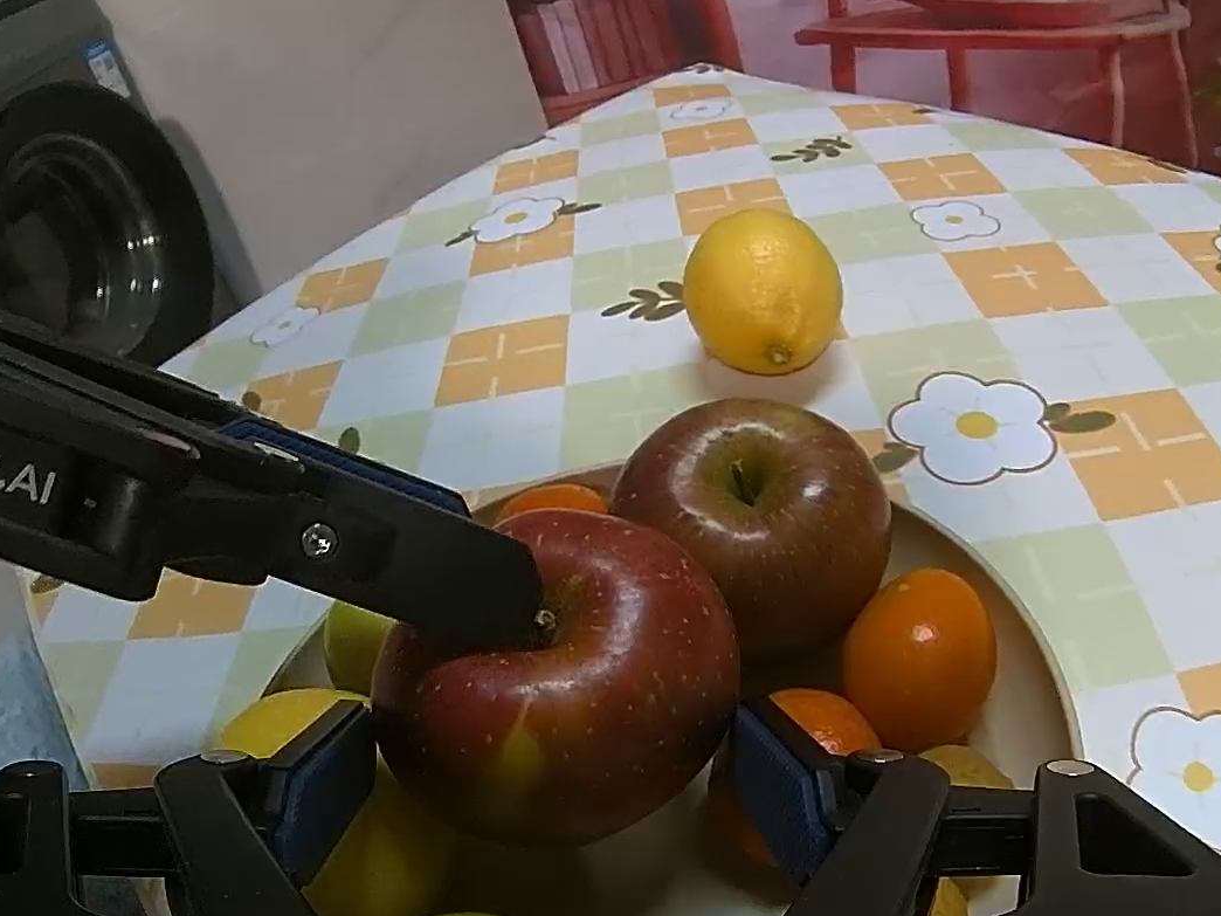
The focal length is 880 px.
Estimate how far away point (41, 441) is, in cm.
8.4
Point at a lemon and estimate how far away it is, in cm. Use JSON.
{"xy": [758, 274], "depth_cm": 27.7}
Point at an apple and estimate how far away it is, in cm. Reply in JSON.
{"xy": [564, 739], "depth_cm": 12.2}
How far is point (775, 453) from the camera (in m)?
0.19
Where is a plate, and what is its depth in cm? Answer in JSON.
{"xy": [654, 887], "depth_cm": 17.9}
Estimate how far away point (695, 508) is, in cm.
18.6
